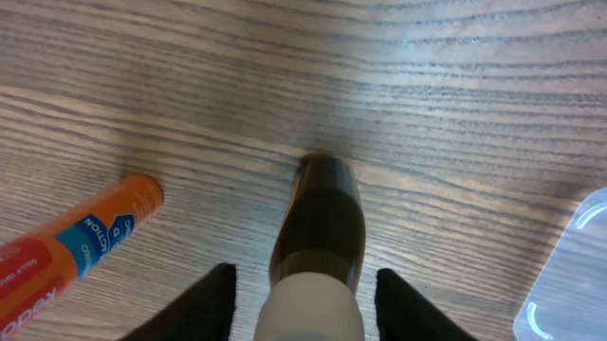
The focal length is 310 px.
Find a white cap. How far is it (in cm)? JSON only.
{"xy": [310, 313], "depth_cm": 7.2}
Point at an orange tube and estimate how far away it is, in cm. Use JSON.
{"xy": [49, 257], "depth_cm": 11.3}
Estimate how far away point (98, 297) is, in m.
0.218
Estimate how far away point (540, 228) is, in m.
0.174
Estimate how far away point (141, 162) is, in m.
0.182
